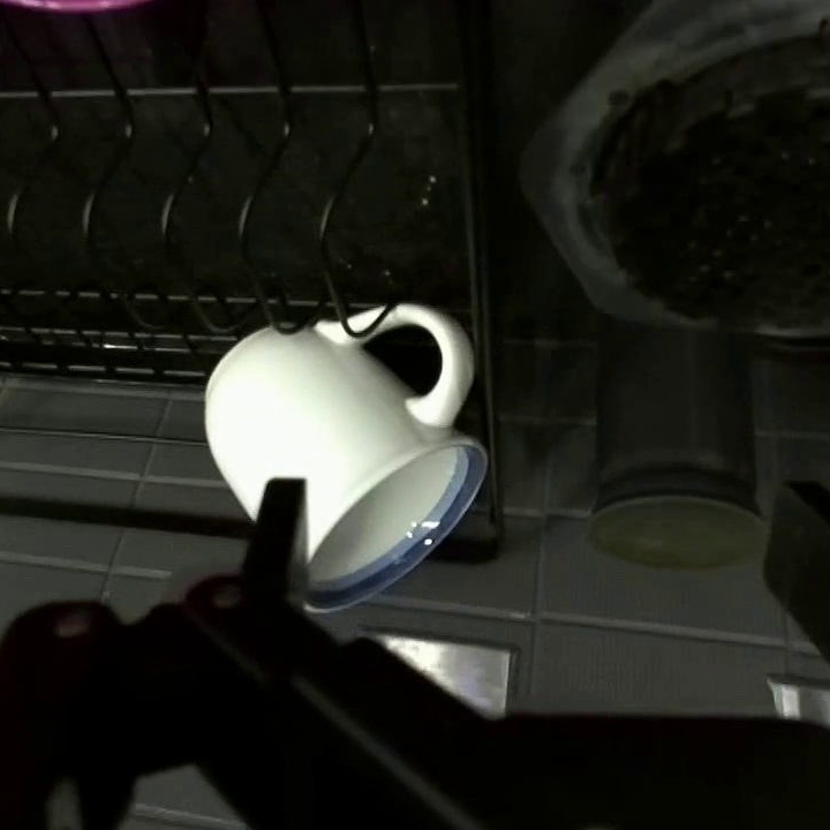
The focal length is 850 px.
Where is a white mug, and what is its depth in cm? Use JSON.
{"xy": [316, 416], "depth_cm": 31.3}
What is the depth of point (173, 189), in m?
0.318
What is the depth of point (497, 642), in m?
0.349
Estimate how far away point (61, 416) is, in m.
0.449
